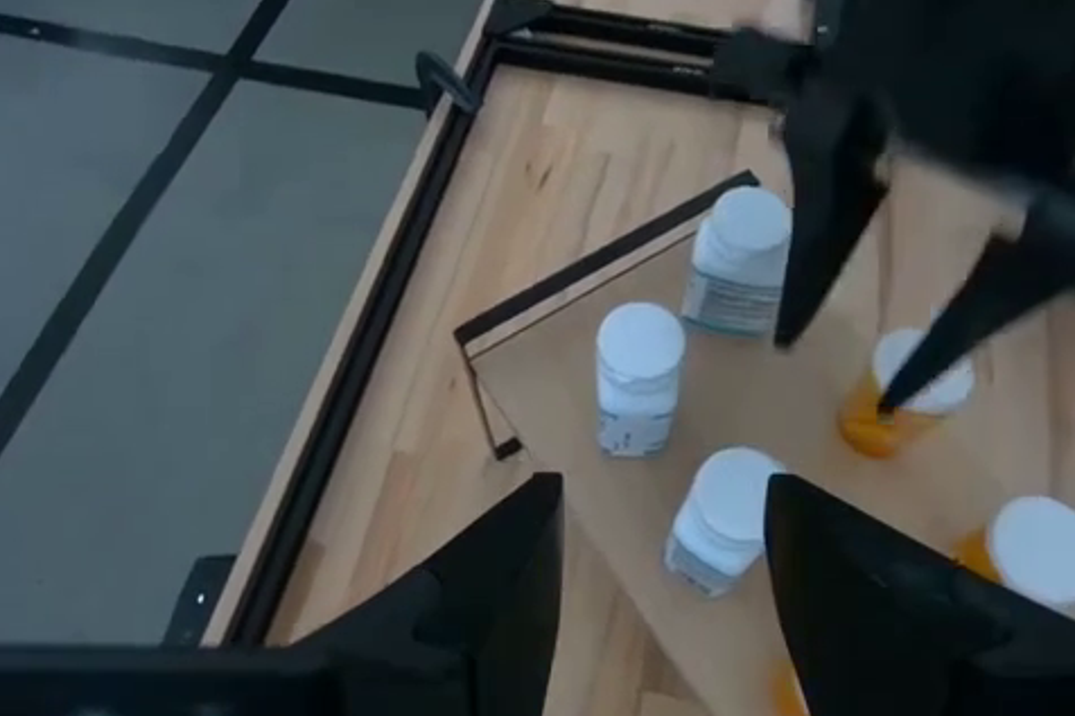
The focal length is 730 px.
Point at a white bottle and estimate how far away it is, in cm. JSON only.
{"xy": [744, 236], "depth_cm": 35.7}
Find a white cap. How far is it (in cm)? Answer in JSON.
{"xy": [1044, 547], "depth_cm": 30.3}
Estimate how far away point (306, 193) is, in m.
1.697
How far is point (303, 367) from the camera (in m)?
1.497
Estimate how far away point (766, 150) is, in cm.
67.8
